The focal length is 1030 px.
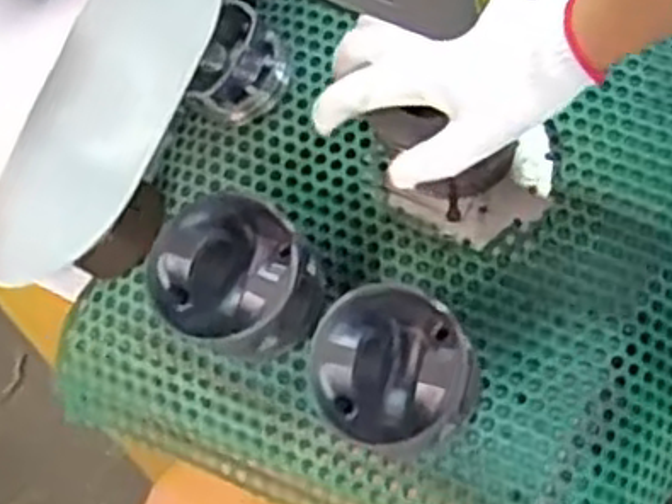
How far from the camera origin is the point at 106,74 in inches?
20.99

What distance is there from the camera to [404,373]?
0.625 m

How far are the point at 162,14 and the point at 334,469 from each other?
294 millimetres

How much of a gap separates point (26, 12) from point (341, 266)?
0.259 m

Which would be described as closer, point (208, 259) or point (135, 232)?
point (208, 259)

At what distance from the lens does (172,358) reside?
0.698 meters

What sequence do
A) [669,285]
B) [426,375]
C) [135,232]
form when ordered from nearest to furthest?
1. [426,375]
2. [669,285]
3. [135,232]

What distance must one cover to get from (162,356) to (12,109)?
243 millimetres

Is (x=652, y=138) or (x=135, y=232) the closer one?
(x=652, y=138)

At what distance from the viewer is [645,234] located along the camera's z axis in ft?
2.106

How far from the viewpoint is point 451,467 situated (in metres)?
0.635

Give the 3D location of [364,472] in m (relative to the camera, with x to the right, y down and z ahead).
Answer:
(0.021, 0.132, 0.647)

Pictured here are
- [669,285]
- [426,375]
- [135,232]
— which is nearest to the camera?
[426,375]

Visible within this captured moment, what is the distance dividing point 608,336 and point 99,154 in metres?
0.317

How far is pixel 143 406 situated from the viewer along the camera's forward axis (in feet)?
2.285

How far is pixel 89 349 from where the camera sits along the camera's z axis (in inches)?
28.03

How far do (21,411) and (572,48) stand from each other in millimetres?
1213

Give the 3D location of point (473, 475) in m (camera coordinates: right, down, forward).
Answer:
(0.085, 0.133, 0.629)

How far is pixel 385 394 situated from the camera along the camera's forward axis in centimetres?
62.6

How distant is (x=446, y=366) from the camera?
0.577 m

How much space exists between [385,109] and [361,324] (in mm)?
125

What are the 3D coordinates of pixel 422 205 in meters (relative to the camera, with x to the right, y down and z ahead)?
(0.060, -0.032, 0.692)

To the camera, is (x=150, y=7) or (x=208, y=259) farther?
(x=208, y=259)
